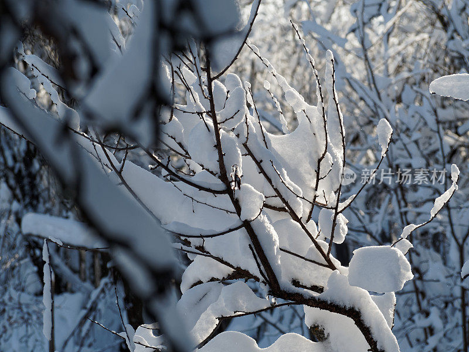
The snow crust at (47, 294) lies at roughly 210.2 centimeters from the camera.
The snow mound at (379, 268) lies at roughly 140.8 centimeters from the camera.
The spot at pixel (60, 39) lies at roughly 88.0 centimeters from the camera.
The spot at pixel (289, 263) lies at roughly 154.5 centimeters from the camera.
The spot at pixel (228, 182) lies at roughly 136.4 centimeters from the camera.
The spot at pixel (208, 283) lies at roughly 163.7 centimeters from the camera.
